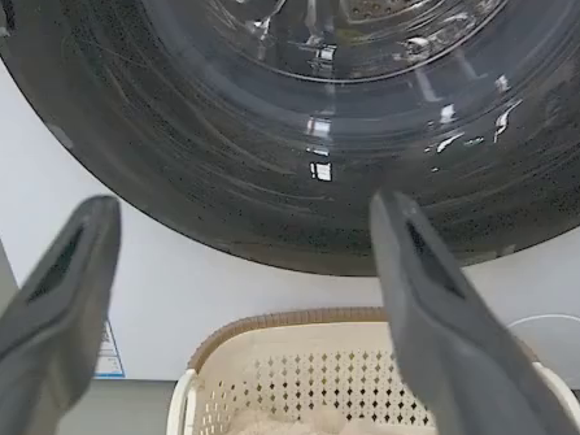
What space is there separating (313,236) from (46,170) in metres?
0.223

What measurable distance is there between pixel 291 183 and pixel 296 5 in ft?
0.425

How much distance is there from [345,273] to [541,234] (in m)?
0.147

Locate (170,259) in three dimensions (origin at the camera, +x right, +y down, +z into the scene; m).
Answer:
(-0.106, 0.037, 0.566)

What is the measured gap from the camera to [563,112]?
0.421 meters

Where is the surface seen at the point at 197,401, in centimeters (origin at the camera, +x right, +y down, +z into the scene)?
(-7.8, 15.5, 54.5)

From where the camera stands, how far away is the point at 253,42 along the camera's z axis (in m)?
0.469

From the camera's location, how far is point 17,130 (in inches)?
19.01

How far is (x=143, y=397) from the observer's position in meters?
0.703

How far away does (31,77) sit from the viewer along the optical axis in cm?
42.0

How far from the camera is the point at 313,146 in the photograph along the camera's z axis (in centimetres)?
48.7

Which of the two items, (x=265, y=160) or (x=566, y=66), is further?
(x=265, y=160)

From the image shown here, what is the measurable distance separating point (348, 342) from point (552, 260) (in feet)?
0.633

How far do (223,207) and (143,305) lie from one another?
0.184m

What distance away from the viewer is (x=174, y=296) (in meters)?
0.597

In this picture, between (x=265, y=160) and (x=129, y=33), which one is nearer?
(x=129, y=33)

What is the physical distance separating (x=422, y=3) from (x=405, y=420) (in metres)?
0.398

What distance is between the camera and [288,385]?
0.620 metres

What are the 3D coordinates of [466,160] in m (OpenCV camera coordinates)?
(0.124, -0.040, 0.453)

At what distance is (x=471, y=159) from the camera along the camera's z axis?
1.481 feet
